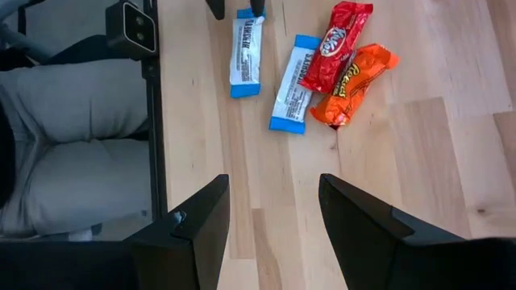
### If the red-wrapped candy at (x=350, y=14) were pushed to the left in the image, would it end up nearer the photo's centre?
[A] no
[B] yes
[B] yes

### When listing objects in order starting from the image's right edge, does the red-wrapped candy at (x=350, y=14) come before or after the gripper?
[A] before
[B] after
[A] before

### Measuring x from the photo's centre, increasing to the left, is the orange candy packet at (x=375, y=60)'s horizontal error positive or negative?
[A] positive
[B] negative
[B] negative

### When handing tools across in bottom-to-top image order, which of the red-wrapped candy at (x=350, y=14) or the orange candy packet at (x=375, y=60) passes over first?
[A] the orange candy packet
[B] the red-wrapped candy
[A] the orange candy packet

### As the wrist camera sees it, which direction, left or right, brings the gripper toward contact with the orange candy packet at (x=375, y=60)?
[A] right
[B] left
[A] right

